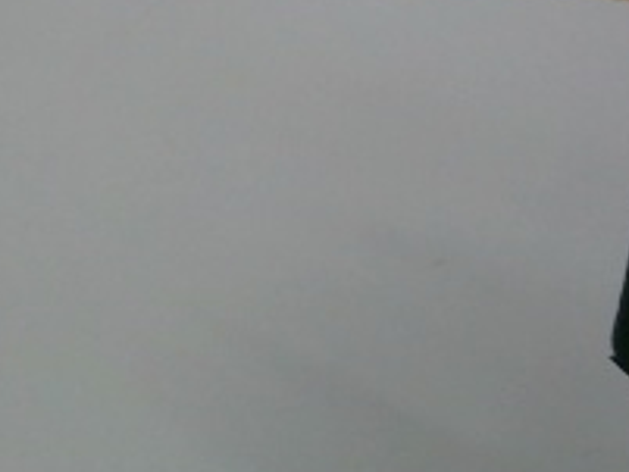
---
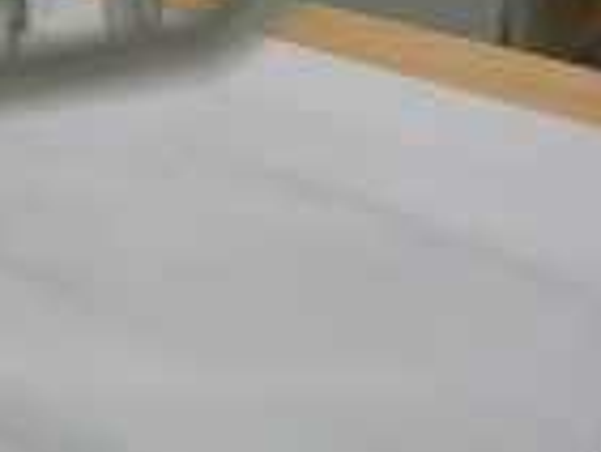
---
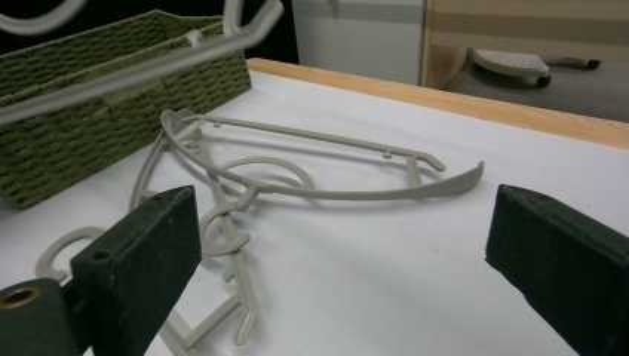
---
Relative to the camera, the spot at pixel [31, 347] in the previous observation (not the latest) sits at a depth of 32.2 centimeters.
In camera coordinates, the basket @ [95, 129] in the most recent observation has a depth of 41.3 centimeters.
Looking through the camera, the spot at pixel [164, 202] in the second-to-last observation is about 39.9 centimeters away.
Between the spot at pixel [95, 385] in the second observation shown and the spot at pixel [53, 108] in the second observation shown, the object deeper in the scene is the spot at pixel [53, 108] in the second observation shown.
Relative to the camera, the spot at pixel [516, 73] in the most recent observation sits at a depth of 161.3 centimeters.
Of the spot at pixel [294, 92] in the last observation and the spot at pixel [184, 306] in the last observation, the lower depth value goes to the spot at pixel [184, 306] in the last observation.
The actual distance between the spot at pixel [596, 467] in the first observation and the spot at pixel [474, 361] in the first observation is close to 4.5 centimeters.
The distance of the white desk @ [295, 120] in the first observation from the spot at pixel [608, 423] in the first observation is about 18.0 centimeters.
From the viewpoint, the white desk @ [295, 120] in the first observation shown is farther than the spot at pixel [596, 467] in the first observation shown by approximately 11.0 centimeters.
